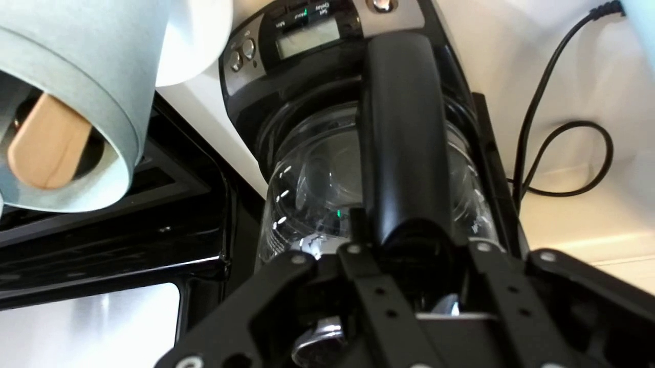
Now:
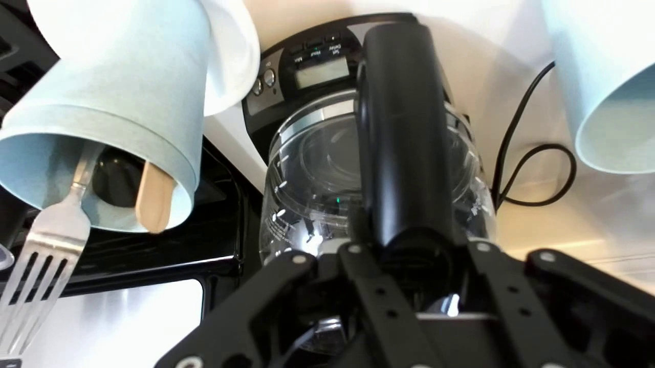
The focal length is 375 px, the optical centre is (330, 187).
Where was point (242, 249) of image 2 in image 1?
[229, 249]
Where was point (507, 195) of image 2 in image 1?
[531, 185]
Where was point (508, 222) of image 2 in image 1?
[533, 215]
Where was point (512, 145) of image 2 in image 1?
[536, 124]
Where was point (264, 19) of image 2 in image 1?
out of view
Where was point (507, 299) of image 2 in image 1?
on the gripper
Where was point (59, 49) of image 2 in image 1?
out of view
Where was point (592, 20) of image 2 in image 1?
out of view
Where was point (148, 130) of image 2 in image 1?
[52, 52]
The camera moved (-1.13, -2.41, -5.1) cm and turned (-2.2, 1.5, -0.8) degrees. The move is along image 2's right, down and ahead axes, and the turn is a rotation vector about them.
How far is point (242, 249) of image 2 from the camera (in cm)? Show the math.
Same point in image 1: (229, 249)
Lens distortion: small
Corrected for the turn = (229, 249) rotated by (2.2, -1.5, 0.8) degrees = (218, 233)
Disparity in x = 218 − 242 = -24 px
Pixels from centre = 218 − 330 = -112 px
Depth = (focal length × move right − pixels from centre × move ahead) ÷ disparity = (375 × (-1.13) − (-112) × (-5.1)) ÷ (-24) = (-423.75 − 571.2) ÷ (-24) = -994.95 ÷ (-24) = 41.5 cm
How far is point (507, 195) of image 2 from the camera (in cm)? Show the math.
Same point in image 1: (531, 185)
Lens distortion: small
Corrected for the turn = (531, 185) rotated by (2.2, -1.5, 0.8) degrees = (519, 173)
Disparity in y = 173 − 195 = -22 px
Pixels from centre = 173 − 187 = -14 px
Depth = (focal length × move down − pixels from centre × move ahead) ÷ disparity = (375 × (-2.41) − (-14) × (-5.1)) ÷ (-22) = (-903.75 − 71.4) ÷ (-22) = -975.15 ÷ (-22) = 44.3 cm
